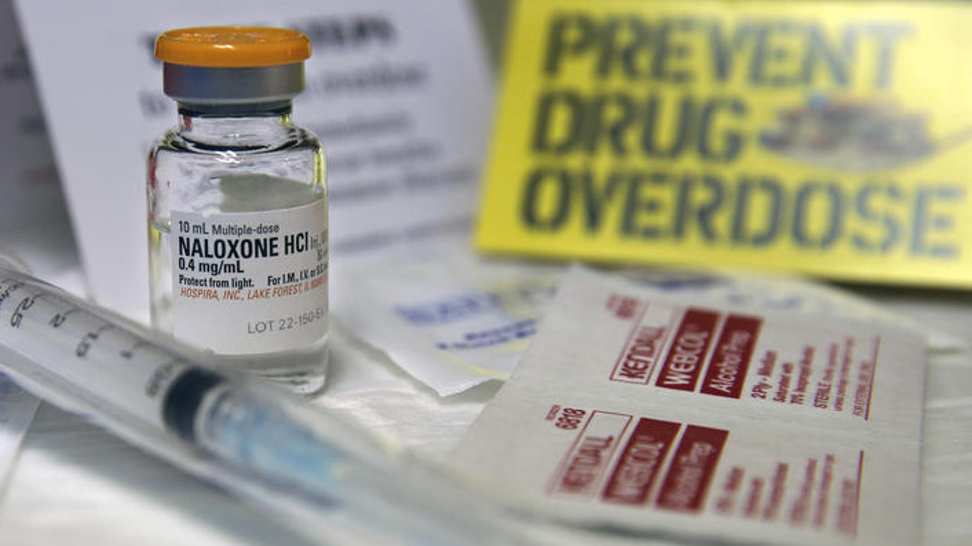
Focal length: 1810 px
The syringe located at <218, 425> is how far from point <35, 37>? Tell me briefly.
Straight-line distance, point <35, 37> to the syringe located at <218, 425>: 0.108m.
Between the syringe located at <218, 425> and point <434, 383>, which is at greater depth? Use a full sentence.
Comparing point <434, 383> and the syringe located at <218, 425>, the more distant object is point <434, 383>.
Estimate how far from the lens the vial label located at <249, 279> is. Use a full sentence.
The vial label located at <249, 279> sits 0.250m from the camera.
